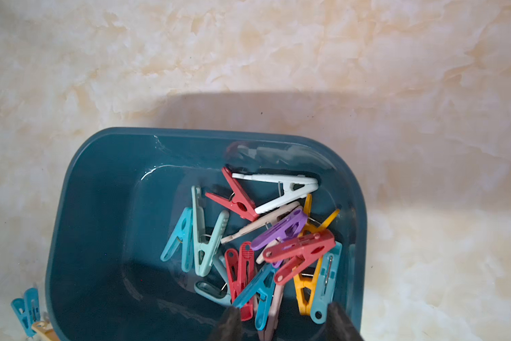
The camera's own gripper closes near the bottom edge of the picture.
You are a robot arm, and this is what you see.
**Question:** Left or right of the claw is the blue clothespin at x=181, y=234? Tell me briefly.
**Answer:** Left, judging by the image.

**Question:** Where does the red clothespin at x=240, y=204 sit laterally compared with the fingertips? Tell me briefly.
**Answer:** Estimate: 4.2cm to the left.

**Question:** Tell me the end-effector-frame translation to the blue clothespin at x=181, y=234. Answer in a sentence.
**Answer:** The gripper should go 10.1cm to the left, 4.5cm down and 11.5cm forward.

